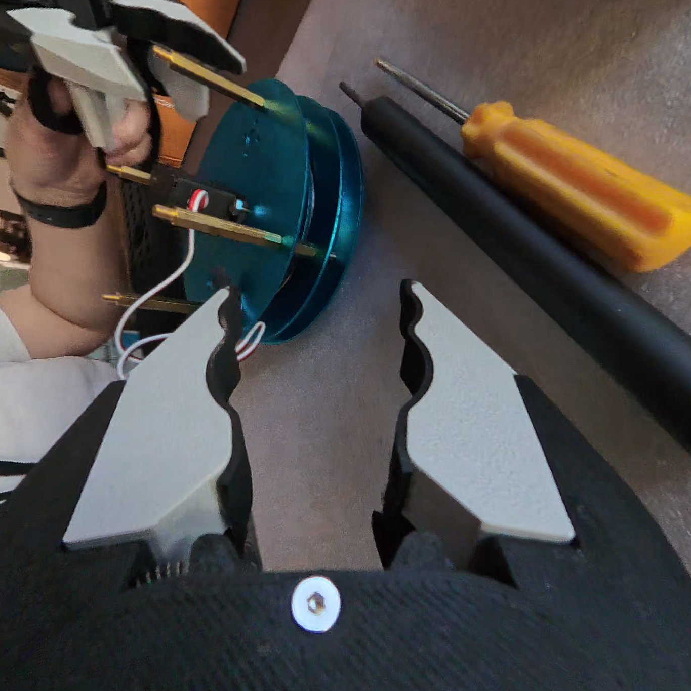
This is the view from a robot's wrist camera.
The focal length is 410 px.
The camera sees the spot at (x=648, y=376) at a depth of 8.8 centimetres.
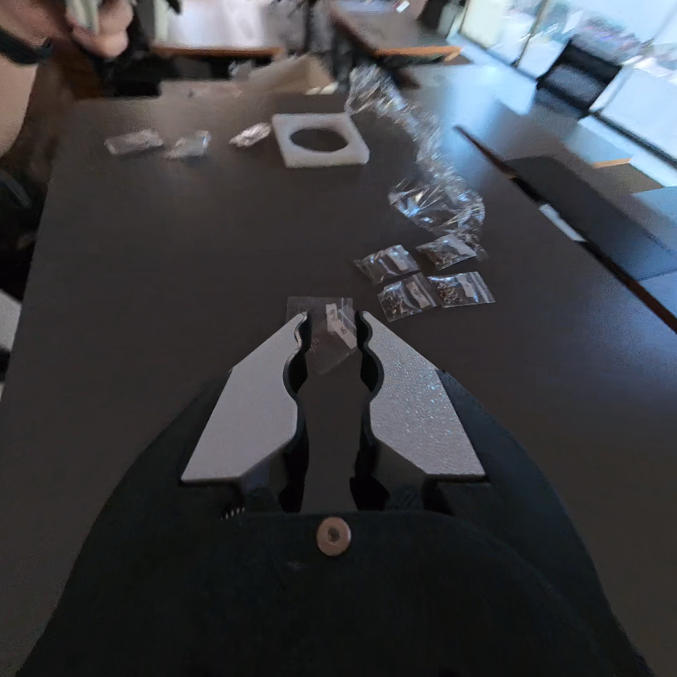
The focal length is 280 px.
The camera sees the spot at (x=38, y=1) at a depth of 23.4 centimetres.
